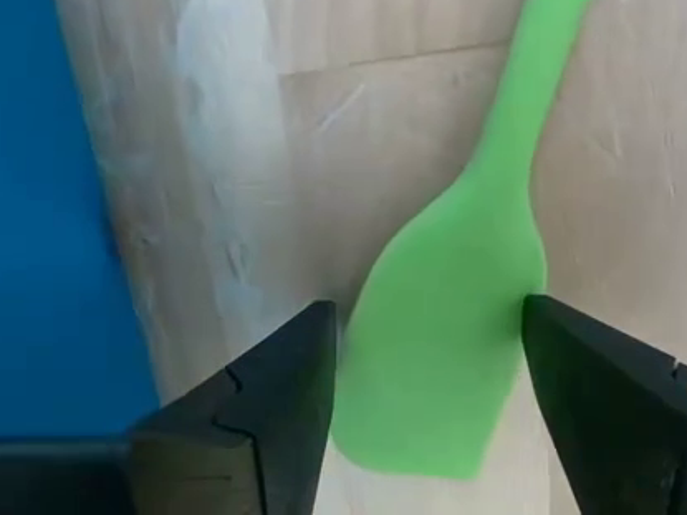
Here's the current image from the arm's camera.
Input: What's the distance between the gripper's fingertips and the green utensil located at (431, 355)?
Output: 8 mm
